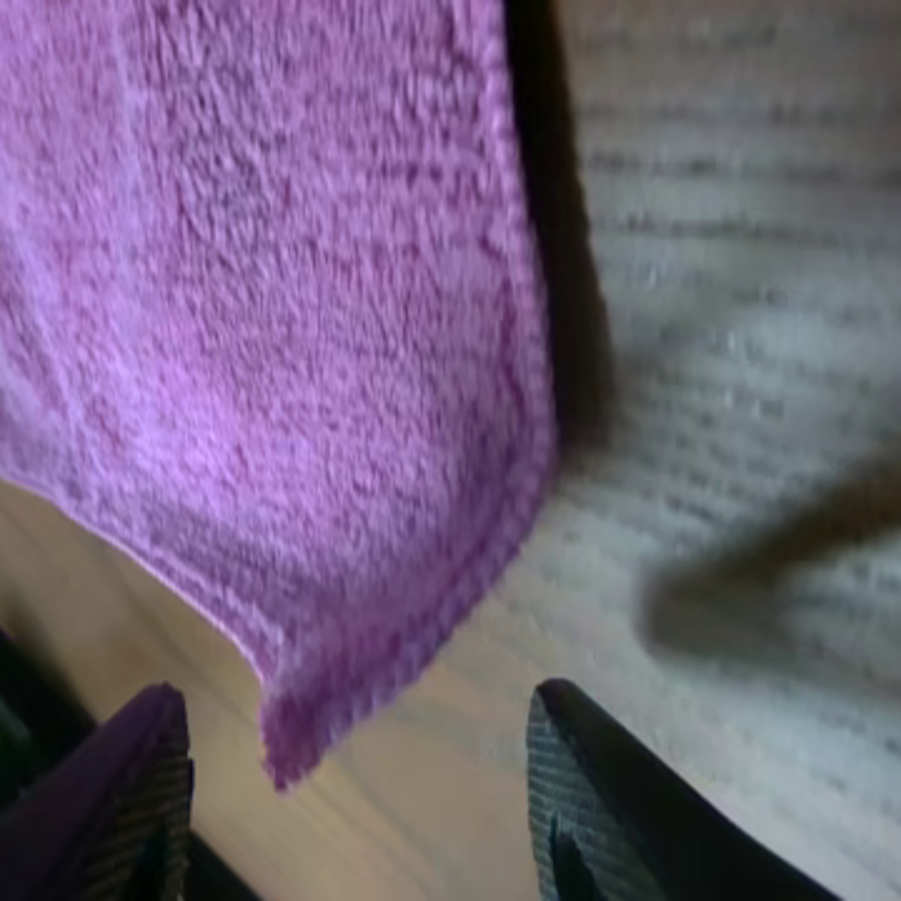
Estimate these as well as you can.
**Question:** For a student exercise: find the displacement, in the gripper frame, from the fingertips to the cloth @ (163, 211). Answer in millimeters.
**Answer:** 28 millimetres to the left / 53 millimetres up / 54 millimetres forward

